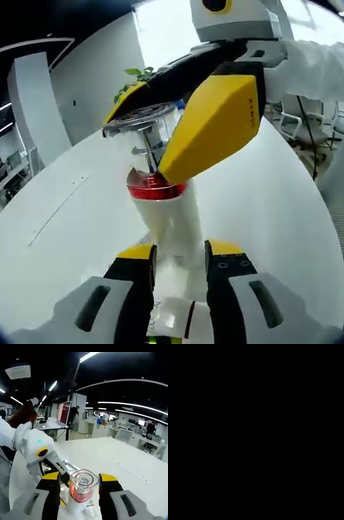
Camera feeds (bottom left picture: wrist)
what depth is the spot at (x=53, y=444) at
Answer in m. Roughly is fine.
Around 0.15 m.

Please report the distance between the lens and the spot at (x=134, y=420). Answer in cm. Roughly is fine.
Somewhere near 392 cm.

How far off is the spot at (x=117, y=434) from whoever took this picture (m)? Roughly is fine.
Around 1.62 m.

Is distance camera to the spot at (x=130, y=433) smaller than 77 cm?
nope

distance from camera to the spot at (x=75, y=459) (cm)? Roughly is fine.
It's about 43 cm away.

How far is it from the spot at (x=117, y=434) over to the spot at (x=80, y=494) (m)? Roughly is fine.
I'd say 1.73 m.

